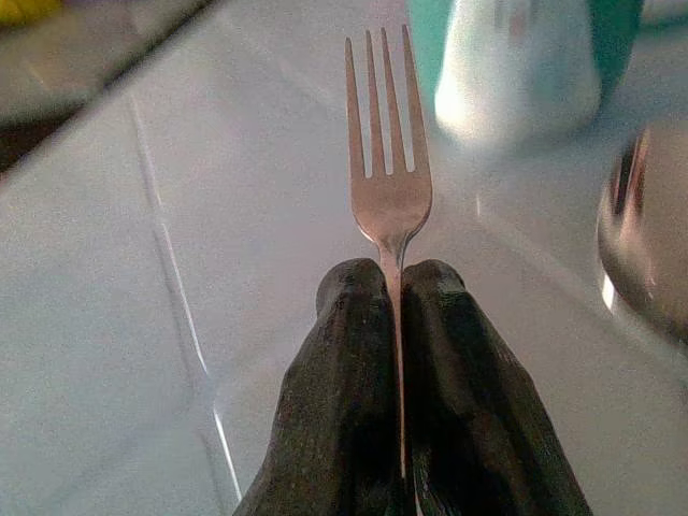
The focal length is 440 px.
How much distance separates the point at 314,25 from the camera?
0.35 meters

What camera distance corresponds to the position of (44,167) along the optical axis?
29.0cm

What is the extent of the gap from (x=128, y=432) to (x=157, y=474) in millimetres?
19

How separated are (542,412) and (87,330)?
0.16 m

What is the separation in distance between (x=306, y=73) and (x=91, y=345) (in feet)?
0.67

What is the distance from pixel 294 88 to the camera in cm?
26.7

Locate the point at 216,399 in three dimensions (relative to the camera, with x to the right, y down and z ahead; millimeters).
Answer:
(-38, 43, 129)

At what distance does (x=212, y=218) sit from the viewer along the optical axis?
19.4 cm

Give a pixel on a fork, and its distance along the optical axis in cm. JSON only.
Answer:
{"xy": [391, 200], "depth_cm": 11.8}

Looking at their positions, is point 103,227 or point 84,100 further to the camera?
point 84,100

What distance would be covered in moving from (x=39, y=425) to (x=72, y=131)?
10.30 inches

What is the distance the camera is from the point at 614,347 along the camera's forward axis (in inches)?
4.29

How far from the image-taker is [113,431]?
131mm

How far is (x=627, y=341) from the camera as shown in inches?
4.30

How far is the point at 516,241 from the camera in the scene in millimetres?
140

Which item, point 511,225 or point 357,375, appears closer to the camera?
point 357,375

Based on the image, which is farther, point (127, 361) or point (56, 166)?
point (56, 166)

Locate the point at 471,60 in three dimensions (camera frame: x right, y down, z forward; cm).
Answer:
(4.1, -6.2, 13.9)
